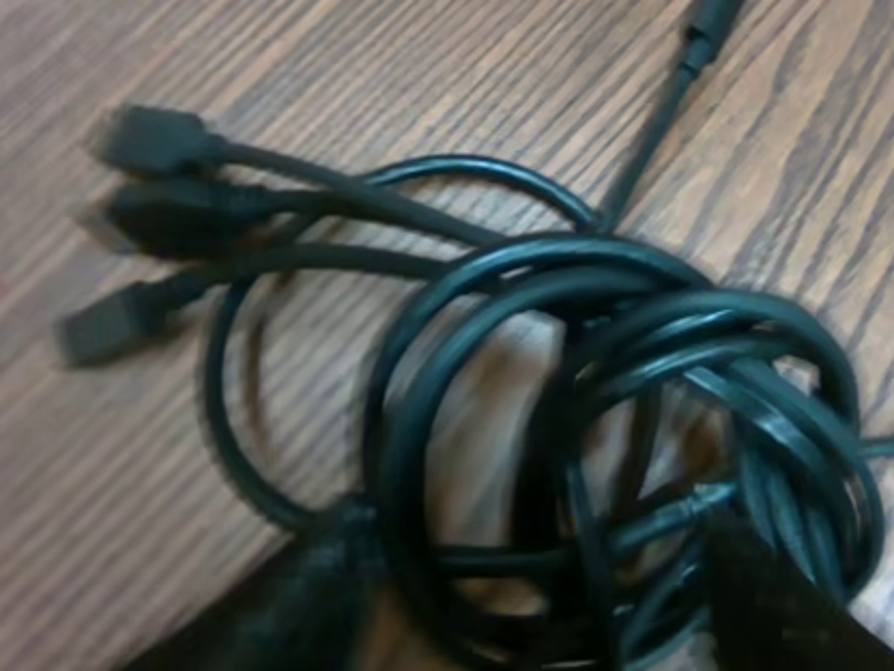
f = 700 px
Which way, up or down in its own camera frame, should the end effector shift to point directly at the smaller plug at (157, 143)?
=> Up.
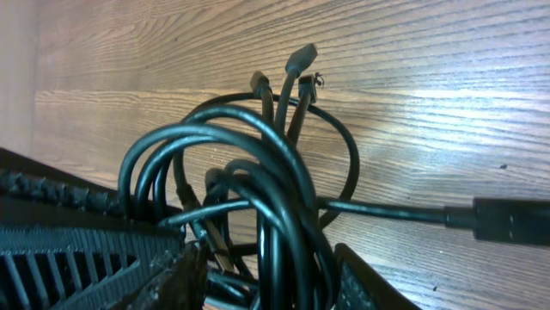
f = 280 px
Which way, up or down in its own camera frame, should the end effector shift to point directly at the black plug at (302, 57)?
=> Up.
